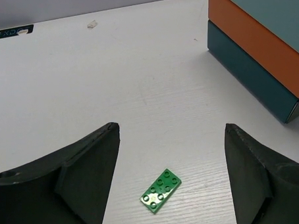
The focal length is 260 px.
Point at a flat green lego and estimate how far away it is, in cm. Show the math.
Position in the image: (160, 189)
Endpoints: (147, 207), (174, 174)
Size in pixels = √((174 − 147)² + (207 − 174)²) = 43 px
Physical size ≈ 6.5 cm
Depth = focal length × physical size ÷ size in pixels = 260 × 6.5 ÷ 43 = 39.3 cm
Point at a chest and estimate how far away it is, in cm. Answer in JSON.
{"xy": [271, 25], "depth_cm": 35.6}
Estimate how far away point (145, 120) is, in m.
0.483
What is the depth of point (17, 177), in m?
0.070
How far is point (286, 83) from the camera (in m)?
0.390
